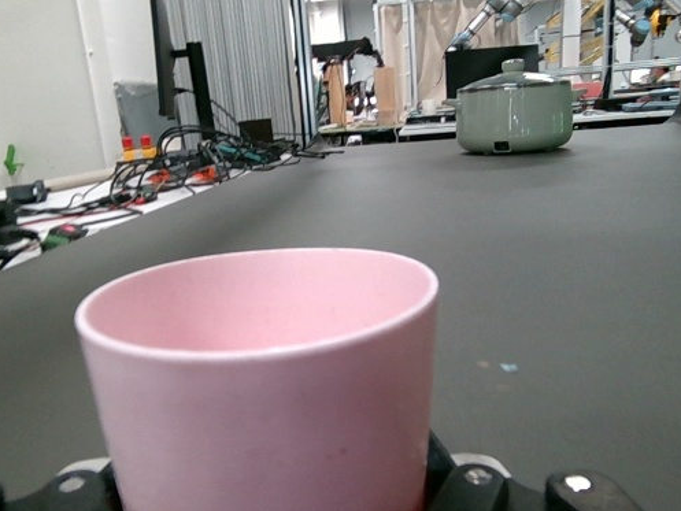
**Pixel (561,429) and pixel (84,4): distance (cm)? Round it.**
~285 centimetres.

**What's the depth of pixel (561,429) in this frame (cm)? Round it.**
~19 centimetres.

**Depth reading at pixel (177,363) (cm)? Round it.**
~8 centimetres.

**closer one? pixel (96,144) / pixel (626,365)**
Pixel (626,365).

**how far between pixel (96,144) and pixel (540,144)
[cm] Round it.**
~223 centimetres.

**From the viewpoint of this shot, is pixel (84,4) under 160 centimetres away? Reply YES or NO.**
NO.

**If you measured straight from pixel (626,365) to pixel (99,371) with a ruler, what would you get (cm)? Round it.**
~22 centimetres.

